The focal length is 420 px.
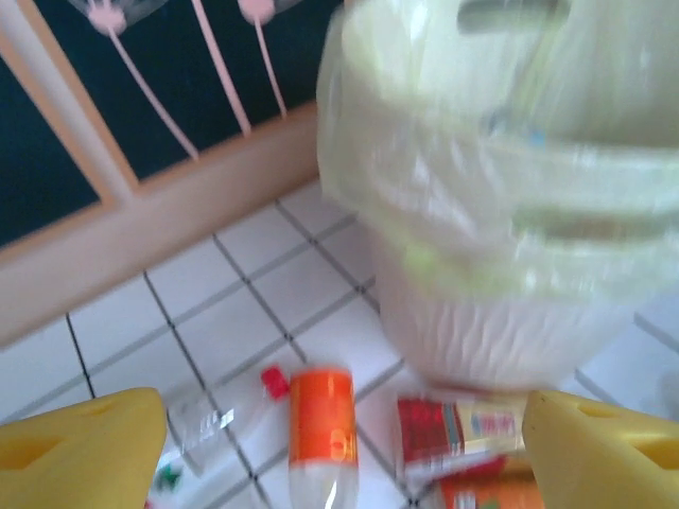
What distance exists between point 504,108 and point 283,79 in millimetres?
264

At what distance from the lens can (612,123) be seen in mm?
353

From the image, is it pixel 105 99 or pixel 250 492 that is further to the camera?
pixel 105 99

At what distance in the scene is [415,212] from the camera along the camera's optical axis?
0.20m

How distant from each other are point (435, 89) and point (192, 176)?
0.30m

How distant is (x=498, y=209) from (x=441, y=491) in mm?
230

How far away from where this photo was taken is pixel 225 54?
0.45 metres

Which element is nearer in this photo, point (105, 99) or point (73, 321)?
point (105, 99)

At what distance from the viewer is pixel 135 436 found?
8.2cm

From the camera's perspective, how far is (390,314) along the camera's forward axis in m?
0.38

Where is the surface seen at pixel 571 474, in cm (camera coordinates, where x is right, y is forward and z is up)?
(4.3, 7.7, -4.0)

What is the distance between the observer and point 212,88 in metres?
0.47

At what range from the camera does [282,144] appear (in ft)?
1.86

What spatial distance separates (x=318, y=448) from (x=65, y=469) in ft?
0.96

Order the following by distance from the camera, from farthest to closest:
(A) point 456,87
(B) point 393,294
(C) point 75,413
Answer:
(A) point 456,87 → (B) point 393,294 → (C) point 75,413

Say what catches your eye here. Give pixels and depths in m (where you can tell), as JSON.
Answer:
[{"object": "red-label bottle", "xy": [456, 424], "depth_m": 0.322}, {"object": "clear red-capped bottle", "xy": [218, 424]}, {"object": "orange-label bottle", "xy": [321, 424], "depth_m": 0.339}]

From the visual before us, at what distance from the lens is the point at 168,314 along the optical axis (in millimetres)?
495

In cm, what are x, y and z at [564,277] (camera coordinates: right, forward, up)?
(11.5, 21.1, -1.0)
